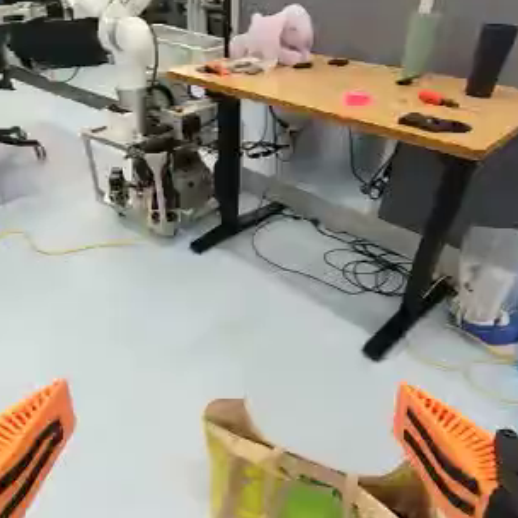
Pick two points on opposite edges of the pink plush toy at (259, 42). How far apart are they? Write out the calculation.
Real size: about 27.2 cm
Edges: (230, 50), (312, 29)
Size in pixels = sqrt((312 - 230)^2 + (50 - 29)^2) = 85 px
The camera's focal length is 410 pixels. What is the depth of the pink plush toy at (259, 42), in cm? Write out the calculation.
Depth = focal length * real size / size in pixels = 410 * 27.2 / 85 = 131.2 cm
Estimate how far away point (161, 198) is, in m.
1.649
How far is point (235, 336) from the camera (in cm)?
140.4
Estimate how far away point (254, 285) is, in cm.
161.6
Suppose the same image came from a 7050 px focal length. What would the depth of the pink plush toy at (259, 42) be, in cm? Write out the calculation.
Depth = focal length * real size / size in pixels = 7050 * 27.2 / 85 = 2256.0 cm
